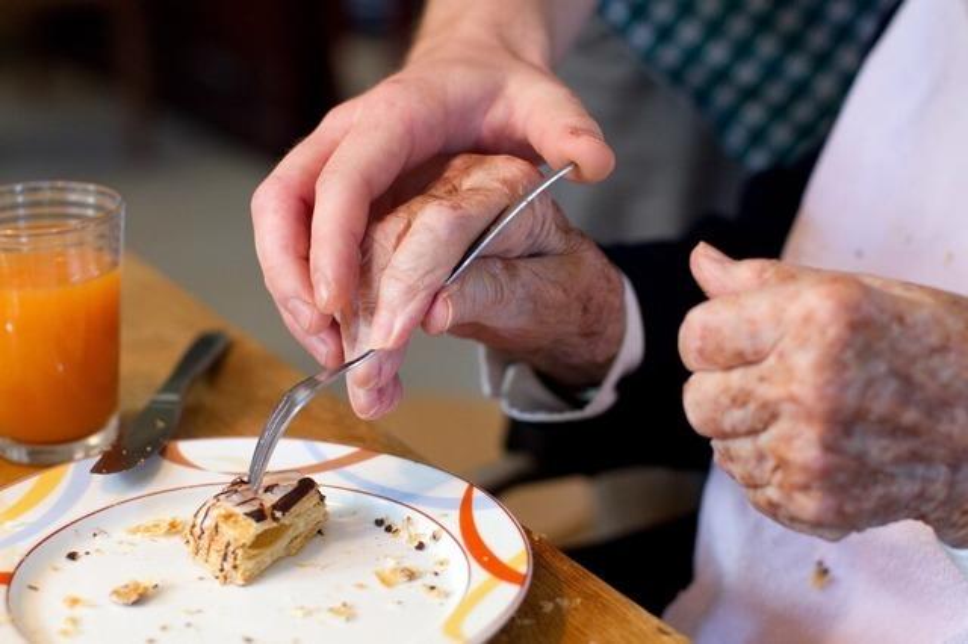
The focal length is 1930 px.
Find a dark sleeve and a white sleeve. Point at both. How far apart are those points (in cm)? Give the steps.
Dark sleeve: pixel (663, 366), depth: about 101.2 cm
White sleeve: pixel (545, 401), depth: about 98.9 cm
Offset across the image: about 6.5 cm
Depth offset = 101.2 - 98.9 = 2.3 cm
Total distance = sqrt(offset across the image^2 + depth offset^2) = sqrt(6.5^2 + 2.3^2) = 6.9 cm
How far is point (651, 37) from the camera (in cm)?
138.5
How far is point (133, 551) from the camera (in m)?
0.792
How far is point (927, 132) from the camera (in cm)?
99.5
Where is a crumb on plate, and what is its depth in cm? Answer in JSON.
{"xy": [159, 528], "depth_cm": 80.6}
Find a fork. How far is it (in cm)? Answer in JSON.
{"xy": [330, 375], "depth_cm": 84.1}
